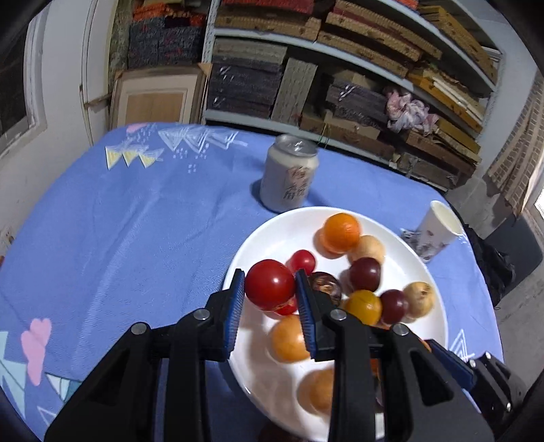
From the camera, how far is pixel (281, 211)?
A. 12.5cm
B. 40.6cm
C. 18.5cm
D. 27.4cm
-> D. 27.4cm
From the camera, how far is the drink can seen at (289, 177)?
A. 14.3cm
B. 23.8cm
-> B. 23.8cm
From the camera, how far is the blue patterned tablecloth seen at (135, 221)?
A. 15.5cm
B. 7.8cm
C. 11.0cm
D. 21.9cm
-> D. 21.9cm
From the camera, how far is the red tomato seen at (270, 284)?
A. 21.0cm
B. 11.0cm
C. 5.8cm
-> B. 11.0cm
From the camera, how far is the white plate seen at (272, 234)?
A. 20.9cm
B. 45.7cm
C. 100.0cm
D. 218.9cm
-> A. 20.9cm
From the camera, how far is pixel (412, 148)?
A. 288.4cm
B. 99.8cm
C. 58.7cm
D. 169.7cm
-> B. 99.8cm
